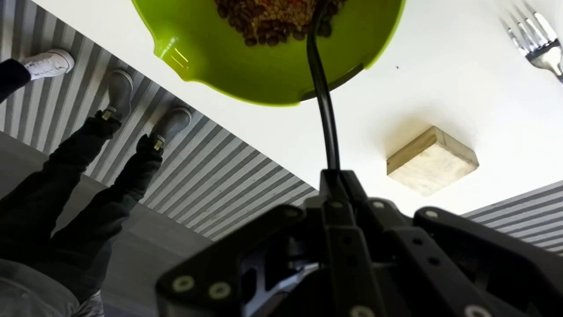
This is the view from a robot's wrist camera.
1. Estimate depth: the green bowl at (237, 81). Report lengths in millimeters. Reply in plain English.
From the viewpoint of this photo, the green bowl at (237, 81) is 289 millimeters away.
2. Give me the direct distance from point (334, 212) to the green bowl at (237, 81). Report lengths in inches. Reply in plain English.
The distance from point (334, 212) to the green bowl at (237, 81) is 7.8 inches.
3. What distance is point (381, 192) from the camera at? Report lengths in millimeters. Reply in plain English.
From where the picture was taken, point (381, 192) is about 465 millimeters away.
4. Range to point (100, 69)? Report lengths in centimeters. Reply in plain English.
From the viewpoint of this photo, point (100, 69) is 139.0 centimeters away.
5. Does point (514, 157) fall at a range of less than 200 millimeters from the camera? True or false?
False
